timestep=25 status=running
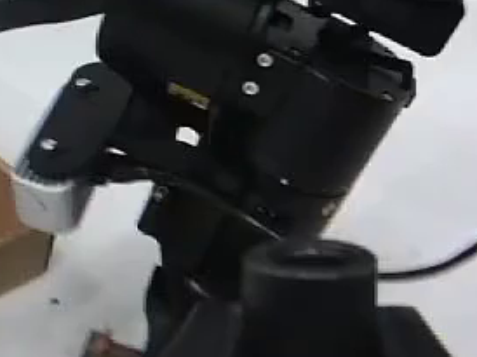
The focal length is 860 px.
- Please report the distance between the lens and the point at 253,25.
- about 28.1 centimeters
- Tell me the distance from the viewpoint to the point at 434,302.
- about 49.3 centimeters
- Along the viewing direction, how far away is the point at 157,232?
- about 33.9 centimeters
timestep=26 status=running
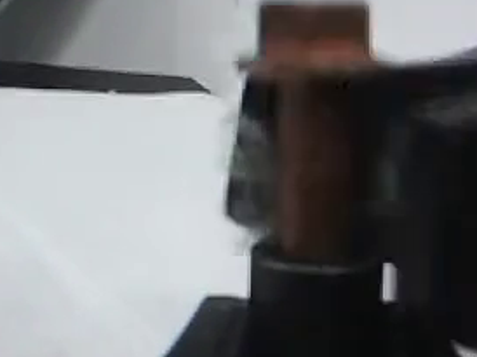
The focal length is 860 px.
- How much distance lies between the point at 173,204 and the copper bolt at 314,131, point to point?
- about 50.0 centimeters
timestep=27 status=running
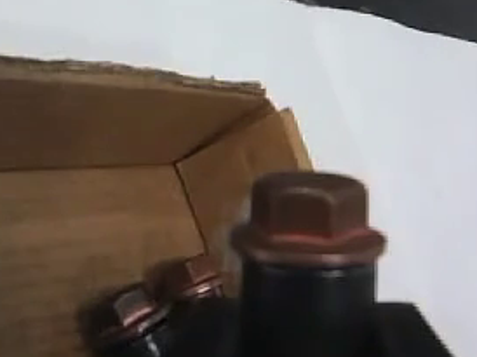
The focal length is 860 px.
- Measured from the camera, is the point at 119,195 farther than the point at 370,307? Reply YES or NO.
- YES
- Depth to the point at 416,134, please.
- about 38.2 centimeters
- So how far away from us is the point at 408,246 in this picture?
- about 33.8 centimeters
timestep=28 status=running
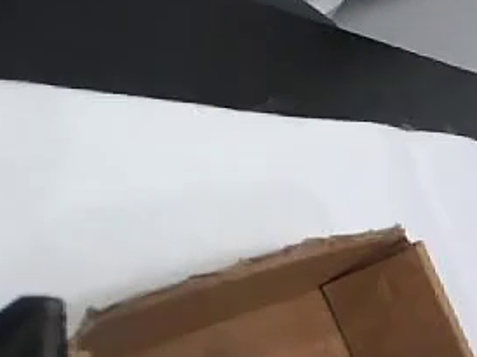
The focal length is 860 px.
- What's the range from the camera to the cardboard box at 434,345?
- about 28.0 centimeters
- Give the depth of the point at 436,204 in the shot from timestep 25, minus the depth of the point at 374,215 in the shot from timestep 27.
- 25.3 centimeters
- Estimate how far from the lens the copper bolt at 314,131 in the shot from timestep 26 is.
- about 10.0 centimeters
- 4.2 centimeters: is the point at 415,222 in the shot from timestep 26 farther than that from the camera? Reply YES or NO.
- YES
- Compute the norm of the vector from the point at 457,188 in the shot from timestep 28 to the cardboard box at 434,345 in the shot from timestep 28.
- about 16.6 centimeters
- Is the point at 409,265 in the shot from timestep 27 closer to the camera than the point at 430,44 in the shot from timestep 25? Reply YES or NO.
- NO
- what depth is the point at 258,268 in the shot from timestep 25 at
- about 10.7 centimeters
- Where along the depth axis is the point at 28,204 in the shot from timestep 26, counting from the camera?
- about 51.7 centimeters
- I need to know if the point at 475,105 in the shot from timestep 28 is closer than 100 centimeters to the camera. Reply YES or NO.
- YES
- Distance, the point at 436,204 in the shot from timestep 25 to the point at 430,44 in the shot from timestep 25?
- about 31.2 centimeters
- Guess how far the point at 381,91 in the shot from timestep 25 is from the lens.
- about 29.0 centimeters
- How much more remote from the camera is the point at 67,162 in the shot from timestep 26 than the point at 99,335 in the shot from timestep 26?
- about 15.8 centimeters
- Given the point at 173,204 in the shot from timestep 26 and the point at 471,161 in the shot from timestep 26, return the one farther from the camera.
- the point at 173,204 in the shot from timestep 26
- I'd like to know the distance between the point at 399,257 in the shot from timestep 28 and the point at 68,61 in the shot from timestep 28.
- about 12.5 centimeters
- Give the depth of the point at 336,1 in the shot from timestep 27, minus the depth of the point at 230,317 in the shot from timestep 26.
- 27.2 centimeters
